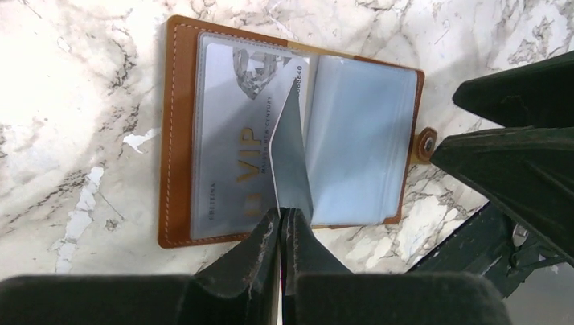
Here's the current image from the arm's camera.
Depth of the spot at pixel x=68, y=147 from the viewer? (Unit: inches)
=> It's about 5.6 in away.
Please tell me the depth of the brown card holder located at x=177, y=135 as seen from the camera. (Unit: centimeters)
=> The brown card holder located at x=177, y=135 sits about 16.0 cm away.
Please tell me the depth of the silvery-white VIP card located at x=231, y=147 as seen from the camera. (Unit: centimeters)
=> Roughly 17.0 cm.
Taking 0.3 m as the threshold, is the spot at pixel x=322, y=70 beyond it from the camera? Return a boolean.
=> false
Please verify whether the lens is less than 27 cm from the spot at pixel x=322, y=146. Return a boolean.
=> true
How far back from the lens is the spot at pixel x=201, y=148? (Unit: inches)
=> Looks like 6.5 in.
